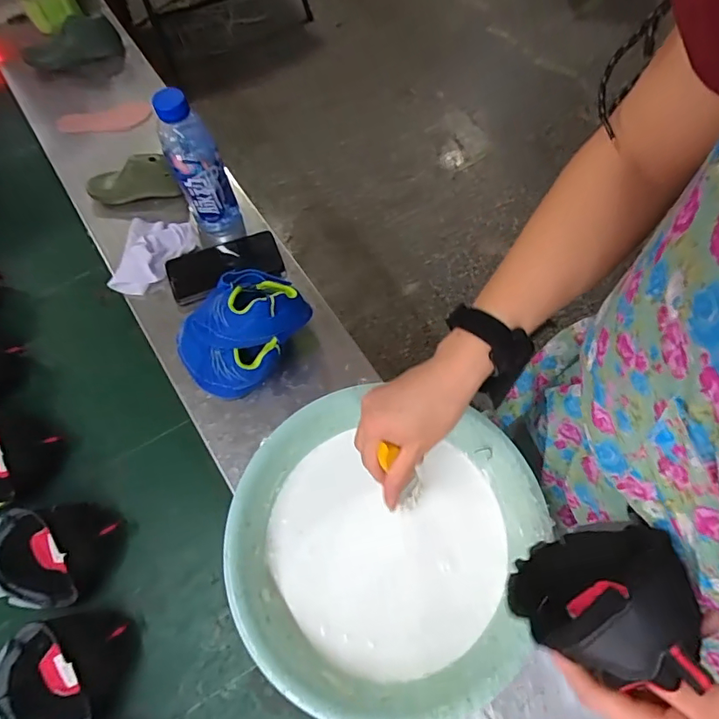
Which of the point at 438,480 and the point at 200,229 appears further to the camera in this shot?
the point at 200,229

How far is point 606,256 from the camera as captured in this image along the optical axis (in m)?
0.36

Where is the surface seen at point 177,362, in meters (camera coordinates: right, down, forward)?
(-0.250, 0.004, 0.679)

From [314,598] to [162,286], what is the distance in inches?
19.10

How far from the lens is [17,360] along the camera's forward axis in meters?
0.67

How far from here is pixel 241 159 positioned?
1.66 metres

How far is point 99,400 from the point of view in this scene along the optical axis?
2.210 ft

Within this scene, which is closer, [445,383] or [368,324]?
[445,383]

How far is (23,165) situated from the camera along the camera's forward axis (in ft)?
2.66

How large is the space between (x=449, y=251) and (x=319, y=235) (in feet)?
1.44

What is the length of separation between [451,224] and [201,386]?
1.27 metres

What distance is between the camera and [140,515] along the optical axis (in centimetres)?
61.6

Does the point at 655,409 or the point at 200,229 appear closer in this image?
the point at 655,409

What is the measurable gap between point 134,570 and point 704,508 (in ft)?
1.95

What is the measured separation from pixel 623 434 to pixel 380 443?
180 mm

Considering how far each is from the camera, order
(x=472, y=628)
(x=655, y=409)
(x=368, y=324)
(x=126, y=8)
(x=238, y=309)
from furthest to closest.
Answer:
(x=126, y=8) > (x=368, y=324) > (x=238, y=309) > (x=472, y=628) > (x=655, y=409)

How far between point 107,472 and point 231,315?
27.0 centimetres

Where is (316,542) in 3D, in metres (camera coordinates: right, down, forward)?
(-0.046, 0.197, 0.522)

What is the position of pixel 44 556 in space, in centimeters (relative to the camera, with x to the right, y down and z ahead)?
(-36.4, 22.8, 57.1)

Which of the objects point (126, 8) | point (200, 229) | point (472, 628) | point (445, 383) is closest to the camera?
point (445, 383)

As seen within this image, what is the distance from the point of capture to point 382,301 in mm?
1527

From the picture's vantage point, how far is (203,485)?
633 millimetres

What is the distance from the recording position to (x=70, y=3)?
0.89 m
